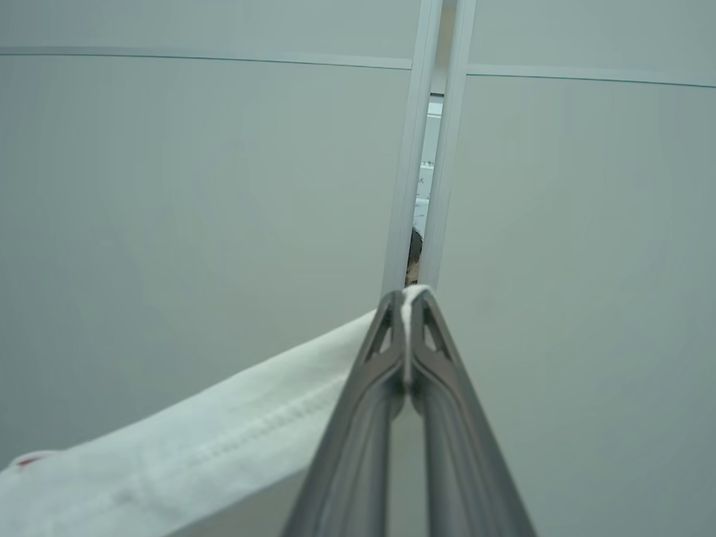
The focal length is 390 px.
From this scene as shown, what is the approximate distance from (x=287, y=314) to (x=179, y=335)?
0.15 metres

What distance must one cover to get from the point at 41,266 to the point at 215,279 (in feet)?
0.90

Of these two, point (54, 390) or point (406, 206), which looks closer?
point (406, 206)

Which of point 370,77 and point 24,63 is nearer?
point 370,77

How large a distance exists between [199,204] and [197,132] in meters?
0.10

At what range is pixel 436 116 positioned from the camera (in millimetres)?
464

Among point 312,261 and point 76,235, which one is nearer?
point 312,261

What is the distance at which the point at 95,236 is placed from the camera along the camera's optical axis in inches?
22.16

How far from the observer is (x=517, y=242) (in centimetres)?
43.9

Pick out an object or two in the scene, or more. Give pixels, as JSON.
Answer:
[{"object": "garment", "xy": [190, 460]}]

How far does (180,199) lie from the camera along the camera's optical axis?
0.54m

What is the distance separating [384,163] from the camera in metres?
0.48

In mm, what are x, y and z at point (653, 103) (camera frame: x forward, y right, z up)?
(409, 337, 189)

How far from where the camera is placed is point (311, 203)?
1.630 feet

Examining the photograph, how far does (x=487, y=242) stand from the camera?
447 mm

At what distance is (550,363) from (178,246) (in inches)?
19.24

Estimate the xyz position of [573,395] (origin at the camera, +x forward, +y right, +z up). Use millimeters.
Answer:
(423, 247, -146)

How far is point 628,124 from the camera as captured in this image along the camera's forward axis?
415 mm
